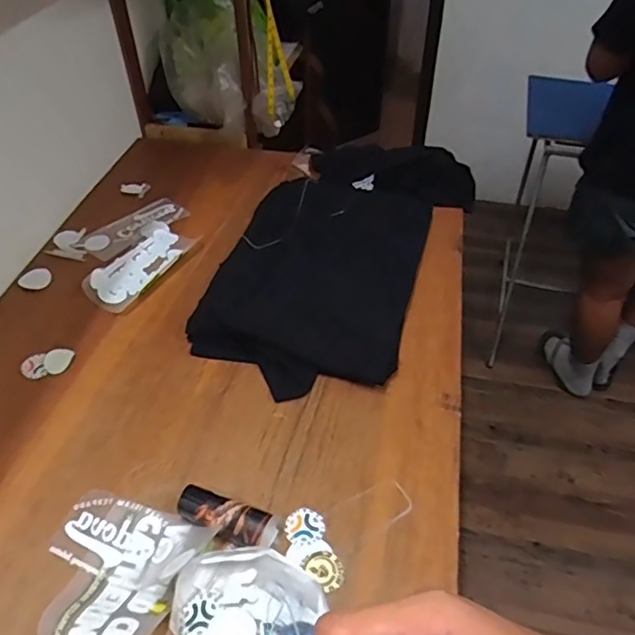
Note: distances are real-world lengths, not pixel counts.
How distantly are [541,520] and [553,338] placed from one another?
70.6cm

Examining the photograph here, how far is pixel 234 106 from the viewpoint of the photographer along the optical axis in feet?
4.976

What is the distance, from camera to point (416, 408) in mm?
971

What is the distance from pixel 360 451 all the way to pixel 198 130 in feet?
3.573

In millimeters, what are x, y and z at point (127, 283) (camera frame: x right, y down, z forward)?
(-390, -71, 1183)

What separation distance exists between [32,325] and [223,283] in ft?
1.224

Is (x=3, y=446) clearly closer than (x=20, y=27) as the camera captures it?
Yes

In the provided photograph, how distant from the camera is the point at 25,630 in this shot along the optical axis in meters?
0.712

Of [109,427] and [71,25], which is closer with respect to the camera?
[109,427]

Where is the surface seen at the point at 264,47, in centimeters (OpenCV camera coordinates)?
(-13.3, -68.0, 146.2)

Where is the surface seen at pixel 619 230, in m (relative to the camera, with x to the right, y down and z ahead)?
(0.769, -0.221, 1.484)

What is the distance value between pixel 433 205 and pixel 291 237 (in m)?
0.375

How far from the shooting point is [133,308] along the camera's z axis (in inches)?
44.19

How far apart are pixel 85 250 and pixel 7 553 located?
67.4 centimetres

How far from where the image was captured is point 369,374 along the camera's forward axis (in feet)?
3.372

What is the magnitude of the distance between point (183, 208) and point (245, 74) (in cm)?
40.8

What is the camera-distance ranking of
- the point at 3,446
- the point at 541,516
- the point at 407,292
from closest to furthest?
the point at 3,446 → the point at 407,292 → the point at 541,516

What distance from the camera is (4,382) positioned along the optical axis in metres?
1.004

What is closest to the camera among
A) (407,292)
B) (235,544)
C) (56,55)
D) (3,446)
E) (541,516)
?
(235,544)

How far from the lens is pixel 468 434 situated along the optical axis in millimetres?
1844

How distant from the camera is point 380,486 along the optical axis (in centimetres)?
86.8

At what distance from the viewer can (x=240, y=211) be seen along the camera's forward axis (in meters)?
1.363

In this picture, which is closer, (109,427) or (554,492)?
(109,427)
